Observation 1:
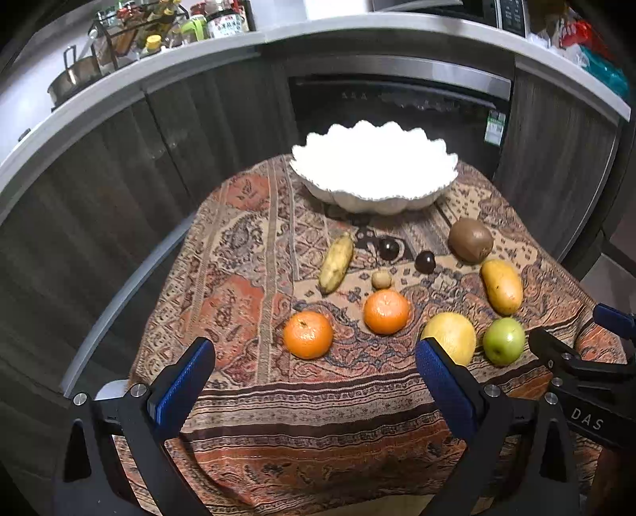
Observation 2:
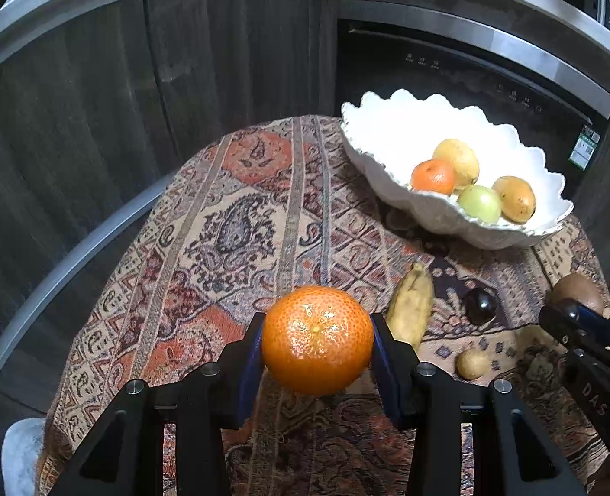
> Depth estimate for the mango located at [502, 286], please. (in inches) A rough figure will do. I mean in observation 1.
Maybe 9 in.
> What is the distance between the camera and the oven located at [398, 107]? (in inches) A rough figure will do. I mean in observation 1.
The camera is 19 in from the oven located at [398, 107].
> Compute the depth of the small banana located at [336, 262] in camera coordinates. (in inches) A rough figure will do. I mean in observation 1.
Around 11 in.
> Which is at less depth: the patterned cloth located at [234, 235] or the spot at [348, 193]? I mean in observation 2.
It's the patterned cloth located at [234, 235].
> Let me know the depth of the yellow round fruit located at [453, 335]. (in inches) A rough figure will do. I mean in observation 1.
The depth is 7 in.
